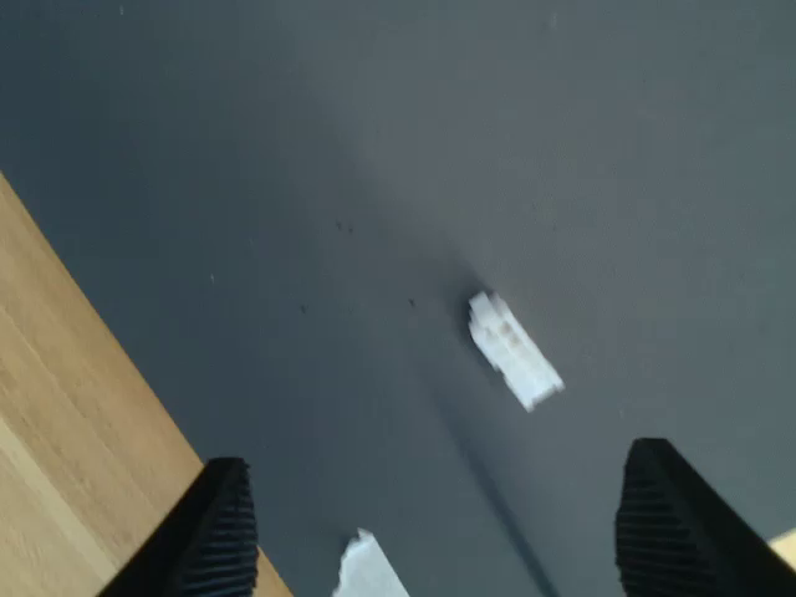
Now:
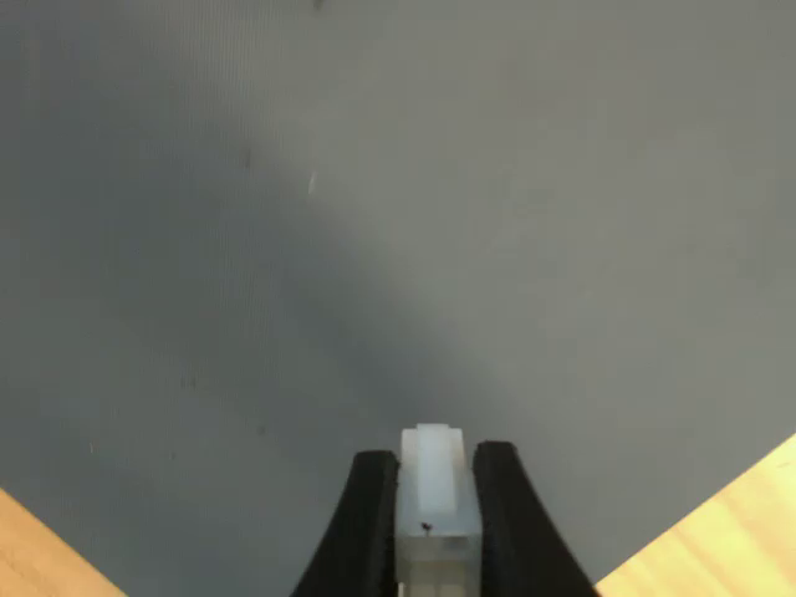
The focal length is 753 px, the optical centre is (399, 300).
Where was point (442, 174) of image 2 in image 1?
[701, 55]
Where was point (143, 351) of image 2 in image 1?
[308, 185]
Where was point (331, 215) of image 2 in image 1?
[564, 74]
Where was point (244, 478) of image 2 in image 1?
[376, 360]
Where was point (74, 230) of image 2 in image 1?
[272, 19]
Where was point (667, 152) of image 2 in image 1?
out of view
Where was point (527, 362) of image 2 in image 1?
[723, 296]
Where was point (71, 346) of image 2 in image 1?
[229, 159]
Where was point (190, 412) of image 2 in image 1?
[340, 270]
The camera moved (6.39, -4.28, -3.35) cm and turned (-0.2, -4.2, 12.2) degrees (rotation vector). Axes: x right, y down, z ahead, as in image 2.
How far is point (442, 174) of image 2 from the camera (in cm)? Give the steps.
Same point in image 1: (701, 55)
Lens distortion: small
Without the rotation = (701, 55) rotated by (0.2, 4.2, -12.2) degrees = (705, -21)
Parallax in x = 705 - 442 = 263 px
Pixels from centre = 705 - 399 = 306 px
Depth = (focal length × move right - pixels from centre × move ahead) / parallax = (753 × 6.39 - 306 × (-3.35)) / 263 = (4811.67 - (-1025.1)) / 263 = 5836.77 / 263 = 22.2 cm
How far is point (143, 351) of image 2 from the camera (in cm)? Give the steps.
Same point in image 1: (308, 185)
Lens distortion: small
Without the rotation = (308, 185) rotated by (0.2, 4.2, -12.2) degrees = (341, 199)
Parallax in x = 341 - 143 = 198 px
Pixels from centre = 341 - 399 = -58 px
Depth = (focal length × move right - pixels from centre × move ahead) / parallax = (753 × 6.39 - (-58) × (-3.35)) / 198 = (4811.67 - 194.3) / 198 = 4617.37 / 198 = 23.3 cm
